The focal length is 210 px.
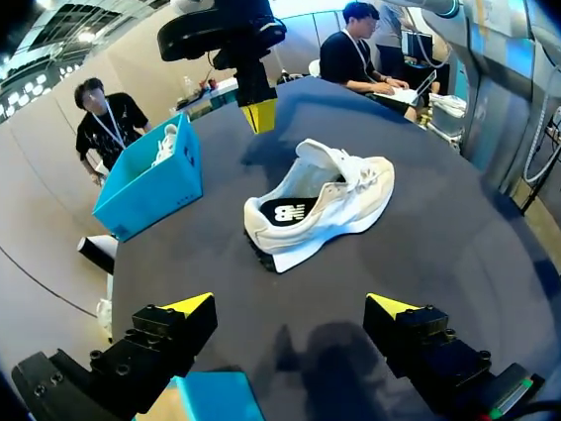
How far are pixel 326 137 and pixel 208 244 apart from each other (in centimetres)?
40.3

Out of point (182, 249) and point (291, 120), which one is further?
point (291, 120)

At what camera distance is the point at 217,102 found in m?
1.65

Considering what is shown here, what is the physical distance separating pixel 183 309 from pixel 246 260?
0.944 ft

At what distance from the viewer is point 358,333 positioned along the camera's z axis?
0.776 ft

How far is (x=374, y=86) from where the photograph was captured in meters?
1.01

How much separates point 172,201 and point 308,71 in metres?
2.13

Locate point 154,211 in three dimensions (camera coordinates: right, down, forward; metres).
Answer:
(-0.329, 0.000, 0.478)

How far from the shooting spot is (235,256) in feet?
1.21

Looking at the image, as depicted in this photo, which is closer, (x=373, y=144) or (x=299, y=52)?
(x=373, y=144)

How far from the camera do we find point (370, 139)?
49.1 cm

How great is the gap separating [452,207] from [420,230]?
10.1 centimetres

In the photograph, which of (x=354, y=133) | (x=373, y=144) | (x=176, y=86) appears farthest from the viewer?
(x=176, y=86)

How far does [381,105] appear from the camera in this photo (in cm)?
60.6

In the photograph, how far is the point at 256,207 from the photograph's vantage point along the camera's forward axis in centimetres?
28.2

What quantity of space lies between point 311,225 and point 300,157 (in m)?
0.10

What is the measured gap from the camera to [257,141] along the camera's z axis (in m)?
0.61

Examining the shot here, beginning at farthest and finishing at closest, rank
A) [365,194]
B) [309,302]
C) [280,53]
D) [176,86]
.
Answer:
[176,86], [280,53], [365,194], [309,302]

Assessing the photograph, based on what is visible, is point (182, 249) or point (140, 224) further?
point (140, 224)

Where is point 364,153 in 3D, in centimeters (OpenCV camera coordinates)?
(20.0, -13.9, 46.0)

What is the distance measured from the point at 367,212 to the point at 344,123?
0.37m

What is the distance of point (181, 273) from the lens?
374mm

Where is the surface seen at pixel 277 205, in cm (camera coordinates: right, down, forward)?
(-0.5, -0.7, 31.5)
